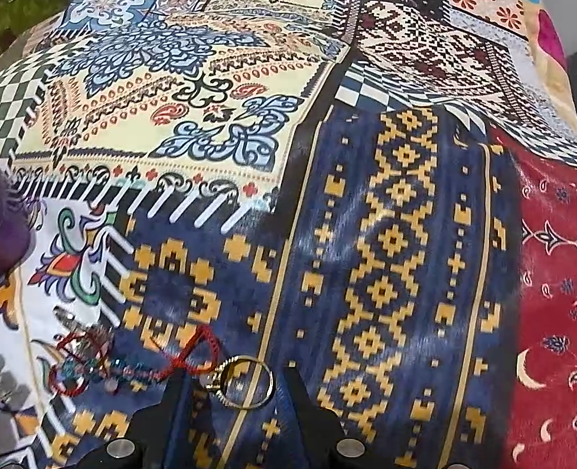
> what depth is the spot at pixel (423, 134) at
5.4 inches
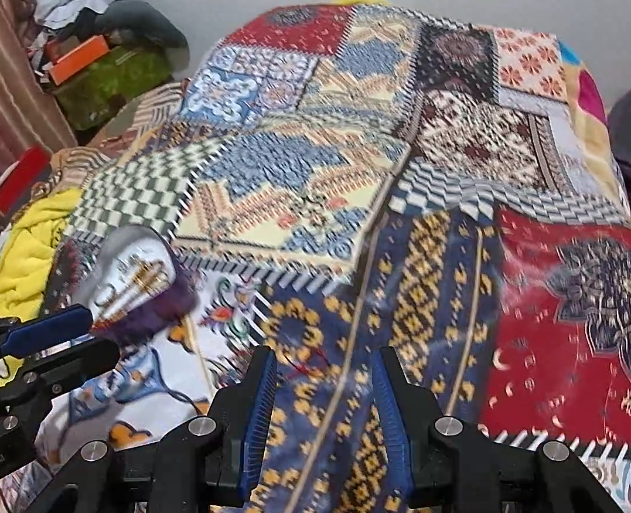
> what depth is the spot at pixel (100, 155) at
34.7 inches
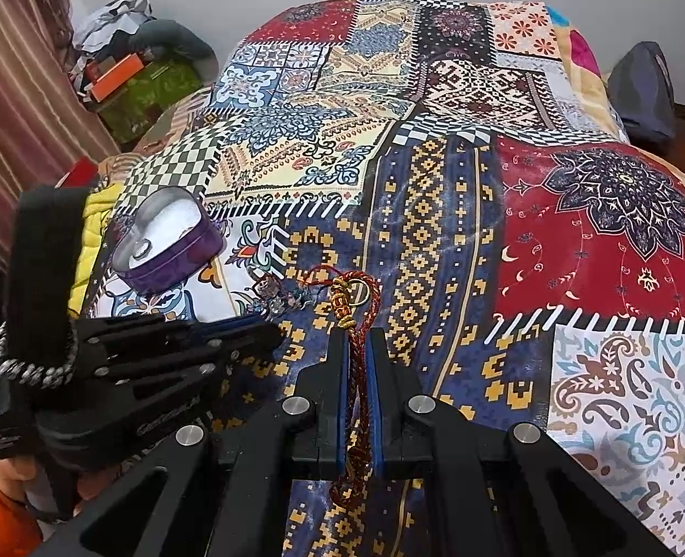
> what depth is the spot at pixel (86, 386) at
4.0 inches
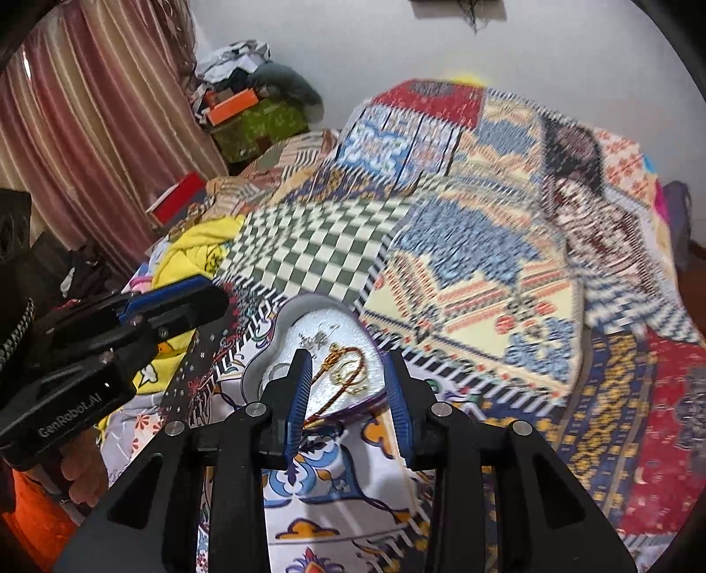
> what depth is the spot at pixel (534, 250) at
7.7 inches
